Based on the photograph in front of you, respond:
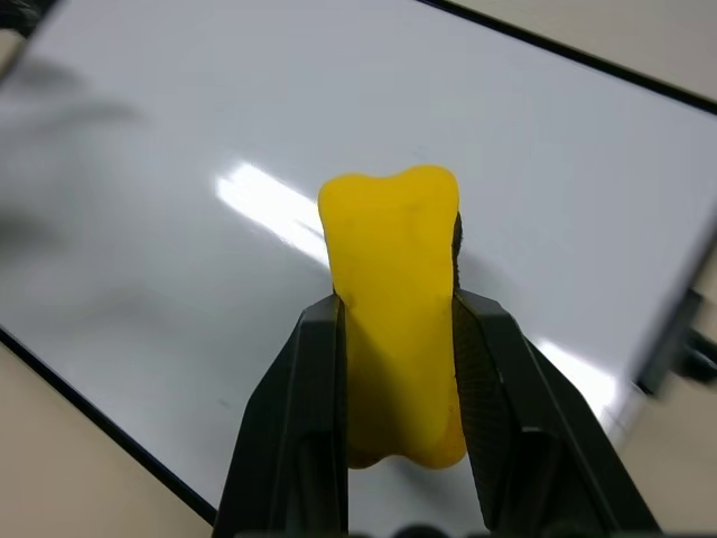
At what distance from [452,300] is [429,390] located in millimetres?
20

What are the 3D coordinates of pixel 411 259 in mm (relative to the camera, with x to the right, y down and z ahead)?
(13, -2, 99)

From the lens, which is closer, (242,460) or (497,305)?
(242,460)

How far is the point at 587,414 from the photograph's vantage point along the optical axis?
0.066 meters

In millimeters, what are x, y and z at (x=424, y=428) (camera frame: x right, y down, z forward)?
(15, 34, 93)

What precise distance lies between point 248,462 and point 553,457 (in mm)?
44

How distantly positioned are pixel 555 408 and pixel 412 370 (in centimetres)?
3.5

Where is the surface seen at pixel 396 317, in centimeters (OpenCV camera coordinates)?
(1.0, 1.1, 9.8)

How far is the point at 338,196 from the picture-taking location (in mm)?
108

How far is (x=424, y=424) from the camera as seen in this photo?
0.093 m

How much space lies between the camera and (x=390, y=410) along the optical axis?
0.311 ft

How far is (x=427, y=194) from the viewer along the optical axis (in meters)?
0.105

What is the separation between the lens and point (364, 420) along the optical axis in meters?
0.095

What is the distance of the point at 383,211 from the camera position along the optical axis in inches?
4.07

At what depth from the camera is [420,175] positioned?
0.361 ft

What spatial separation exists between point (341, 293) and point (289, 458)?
4.3cm

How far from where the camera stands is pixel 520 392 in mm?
67

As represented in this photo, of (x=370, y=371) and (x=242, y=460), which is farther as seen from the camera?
(x=370, y=371)
